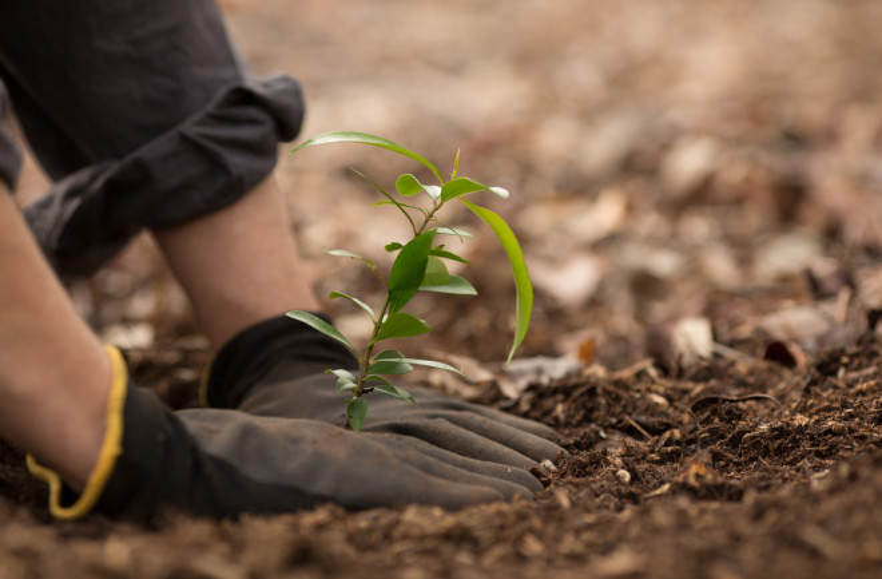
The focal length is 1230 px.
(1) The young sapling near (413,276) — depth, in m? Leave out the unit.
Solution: 0.569
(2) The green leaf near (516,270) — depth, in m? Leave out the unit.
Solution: 0.555
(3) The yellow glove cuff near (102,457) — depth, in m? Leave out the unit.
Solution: 0.513
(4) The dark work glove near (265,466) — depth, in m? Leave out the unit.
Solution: 0.540
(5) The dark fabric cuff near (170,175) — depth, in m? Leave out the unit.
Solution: 0.688
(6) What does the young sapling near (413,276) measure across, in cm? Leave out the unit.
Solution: 9.7
